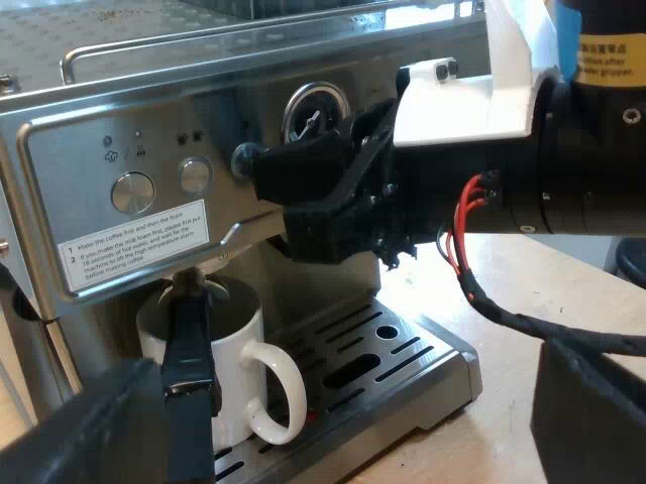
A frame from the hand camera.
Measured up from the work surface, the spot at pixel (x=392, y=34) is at 319 mm.
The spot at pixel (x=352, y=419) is 54 mm above the work surface.
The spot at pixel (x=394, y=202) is 283 mm above the work surface.
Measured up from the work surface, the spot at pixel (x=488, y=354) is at 0 mm.
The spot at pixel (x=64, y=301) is 230 mm above the work surface.
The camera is 389 mm above the work surface.
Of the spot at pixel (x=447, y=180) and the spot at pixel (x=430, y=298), the spot at pixel (x=430, y=298) is lower.
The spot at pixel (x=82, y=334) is 142 mm above the work surface.
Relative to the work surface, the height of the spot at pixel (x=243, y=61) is 318 mm.
